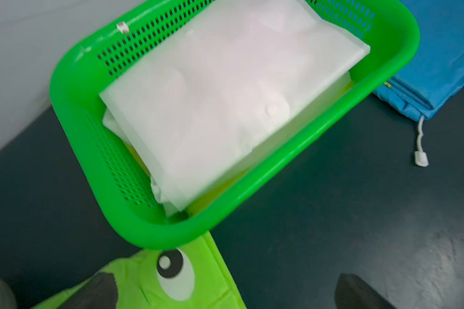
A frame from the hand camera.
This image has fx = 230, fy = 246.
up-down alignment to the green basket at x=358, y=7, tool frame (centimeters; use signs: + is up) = 11.3
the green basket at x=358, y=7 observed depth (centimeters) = 28.0
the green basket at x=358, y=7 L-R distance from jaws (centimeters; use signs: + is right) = 15.8
